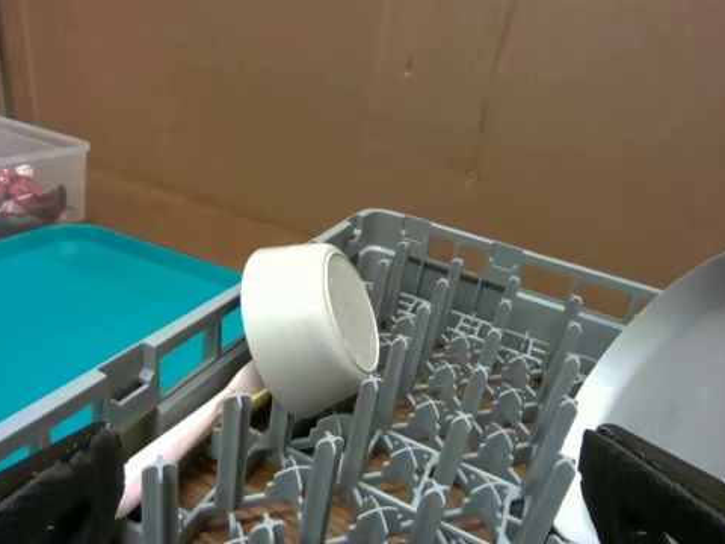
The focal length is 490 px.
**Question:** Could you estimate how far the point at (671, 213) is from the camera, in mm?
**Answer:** Approximately 521 mm.

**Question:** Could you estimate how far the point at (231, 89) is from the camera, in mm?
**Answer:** Approximately 688 mm.

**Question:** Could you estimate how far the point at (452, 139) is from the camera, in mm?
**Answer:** Approximately 587 mm.

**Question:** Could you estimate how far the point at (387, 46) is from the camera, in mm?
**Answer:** Approximately 582 mm.

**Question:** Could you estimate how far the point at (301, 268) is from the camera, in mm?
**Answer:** Approximately 296 mm.

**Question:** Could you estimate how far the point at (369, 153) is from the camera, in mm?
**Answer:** Approximately 635 mm.

